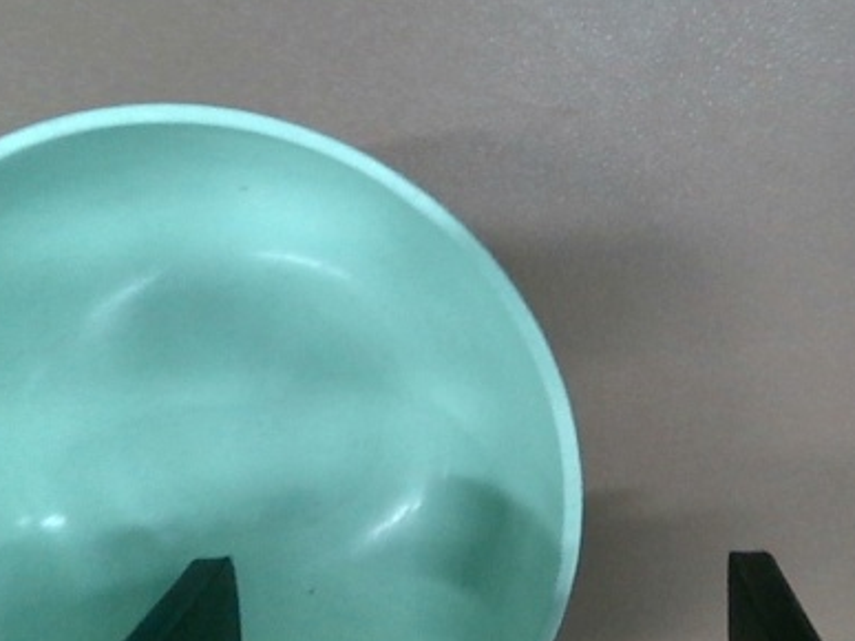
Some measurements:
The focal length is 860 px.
For a straight-on approach to the green bowl at (160,392), shift the end effector 2.8 in to the left and 1.1 in up.
Measured along the approach axis, the fingertips are short of the green bowl at (160,392) by 1.0 in.
